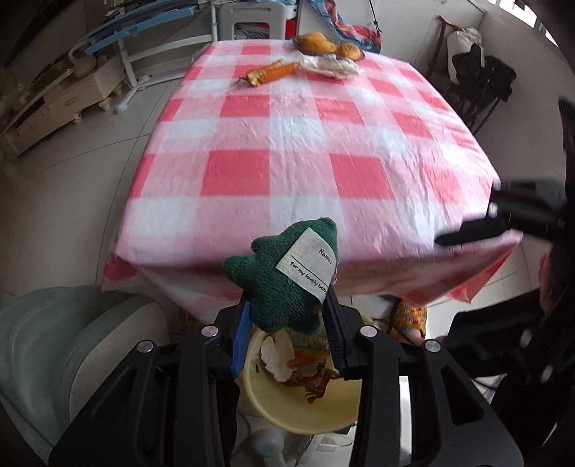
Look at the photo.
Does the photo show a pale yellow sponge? no
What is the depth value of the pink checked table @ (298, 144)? 204 mm
